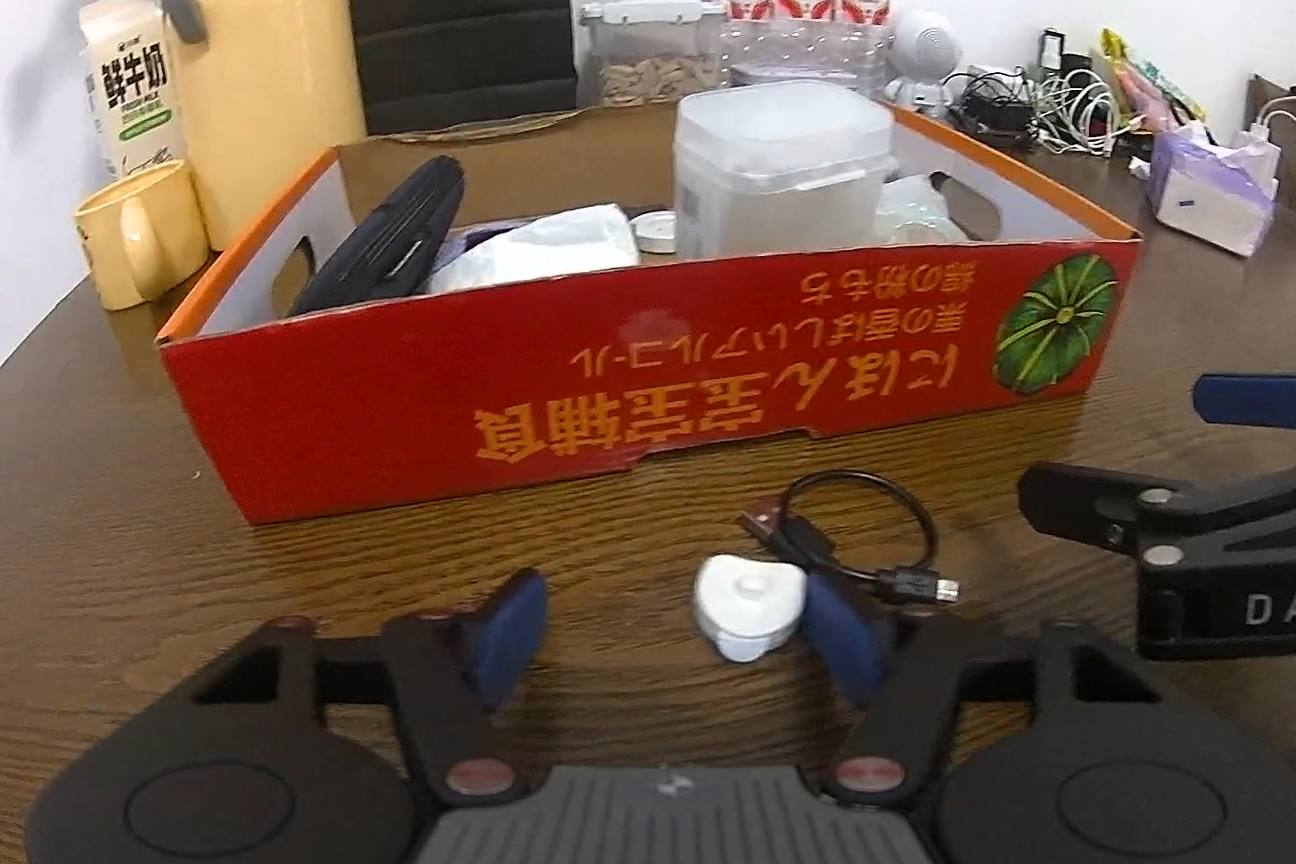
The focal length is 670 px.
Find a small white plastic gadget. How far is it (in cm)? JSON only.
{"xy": [749, 604], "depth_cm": 14.9}
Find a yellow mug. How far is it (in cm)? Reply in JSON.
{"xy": [139, 231], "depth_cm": 28.7}
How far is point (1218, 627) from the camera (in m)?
0.084
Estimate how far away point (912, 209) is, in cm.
23.5
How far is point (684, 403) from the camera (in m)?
0.191
